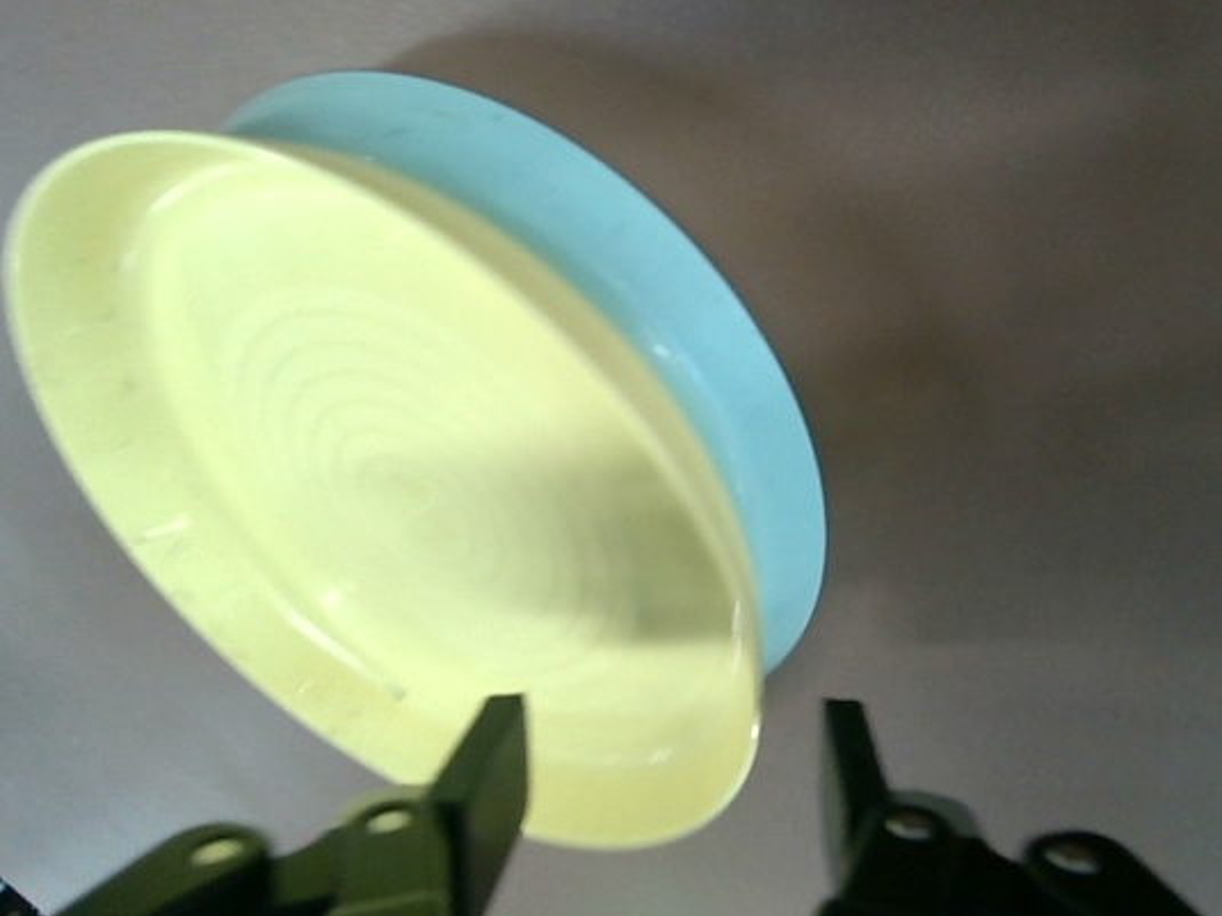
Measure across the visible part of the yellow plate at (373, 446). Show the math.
Real span ≈ 17.4 cm
Edge pixels: (46, 171), (745, 770)
Apparent span = √((745 - 46)² + (770 - 171)²) = 921 px
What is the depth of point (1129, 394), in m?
0.146
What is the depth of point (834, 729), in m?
0.141
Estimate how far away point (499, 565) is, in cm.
20.9
